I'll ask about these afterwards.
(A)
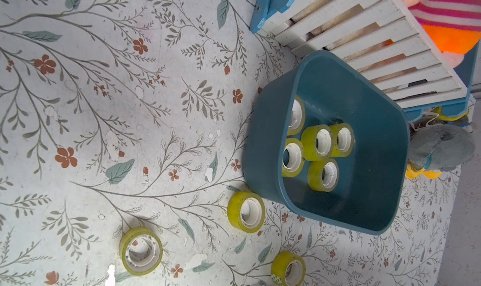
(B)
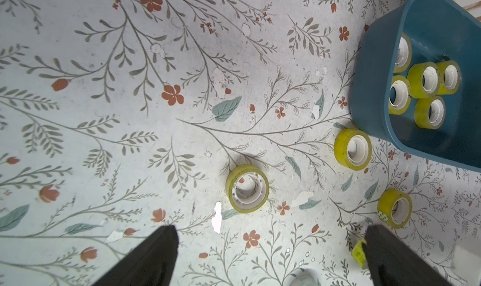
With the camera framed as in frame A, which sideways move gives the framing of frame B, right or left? left
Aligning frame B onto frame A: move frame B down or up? down
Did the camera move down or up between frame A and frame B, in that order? down
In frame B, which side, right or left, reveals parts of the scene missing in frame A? left
